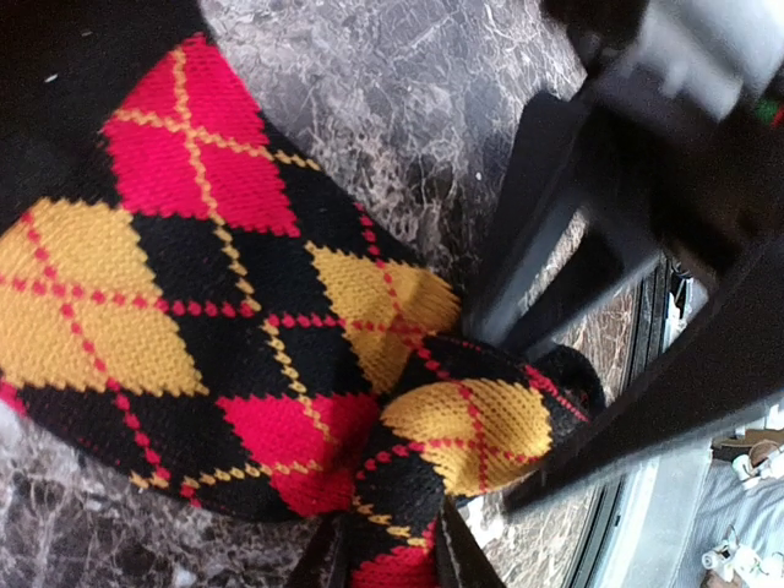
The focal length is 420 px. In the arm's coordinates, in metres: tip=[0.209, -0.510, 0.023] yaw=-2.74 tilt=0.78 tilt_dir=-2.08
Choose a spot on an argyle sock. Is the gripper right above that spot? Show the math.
Argyle sock: pixel (245, 343)
Going straight down, the gripper lands at: (380, 512)
Error right in the image ≈ -0.031 m
Error up in the image ≈ 0.044 m
Image right, in the arm's axes = (cos(yaw), sin(yaw)) = (cos(-2.74), sin(-2.74)) = (-0.920, -0.391)
Image up, in the arm's axes = (-sin(yaw), cos(yaw)) = (0.391, -0.920)
Move = error right * image right + error up * image up = -0.031 * (-0.920, -0.391) + 0.044 * (0.391, -0.920) = (0.046, -0.028) m
Target = tip + move = (0.209, -0.510) + (0.046, -0.028) = (0.255, -0.538) m
Distance to move = sqrt(0.046^2 + (-0.028)^2) = 0.054 m
Lined up (within 0.02 m)? 0.054 >= 0.02, so no
